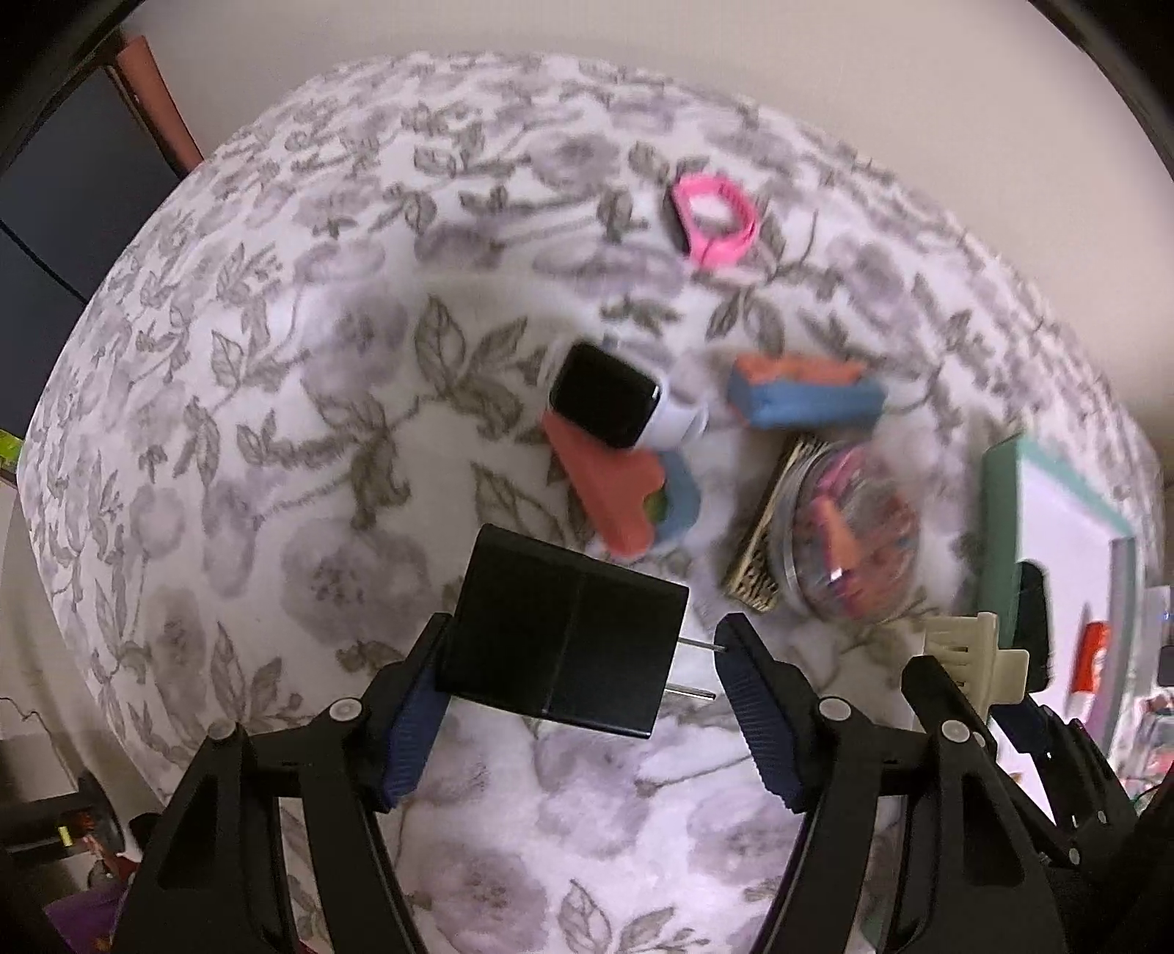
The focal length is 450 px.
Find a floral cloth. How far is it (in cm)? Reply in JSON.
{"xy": [294, 441], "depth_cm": 18.5}
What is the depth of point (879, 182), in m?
0.238
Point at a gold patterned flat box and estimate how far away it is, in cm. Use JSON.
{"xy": [764, 566], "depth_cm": 16.2}
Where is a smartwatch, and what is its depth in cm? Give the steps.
Pixel: (610, 397)
Edge pixels: (602, 442), (652, 362)
Apparent span = √((652 - 602)² + (442 - 362)²) = 94 px
Real span ≈ 3.3 cm
Depth = focal length · real span / apparent span = 450 · 3.3 / 94 = 15.8 cm
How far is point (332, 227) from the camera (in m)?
0.222
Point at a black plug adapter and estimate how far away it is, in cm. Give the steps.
Pixel: (569, 646)
Edge pixels: (456, 606), (669, 669)
Apparent span = √((669 - 456)² + (669 - 606)²) = 222 px
Real span ≈ 4.9 cm
Depth = focal length · real span / apparent span = 450 · 4.9 / 222 = 9.9 cm
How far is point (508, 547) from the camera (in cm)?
9.9
